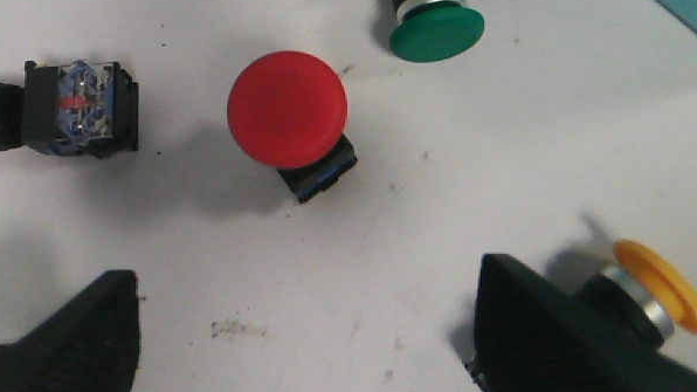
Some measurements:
To center the red cap seen at <288, 100> on the tool axis, the gripper moves 1.0 cm left and 1.4 cm up.
The red cap seen at <288, 100> lies ahead of the gripper tips, along the gripper axis, by 7.3 cm.
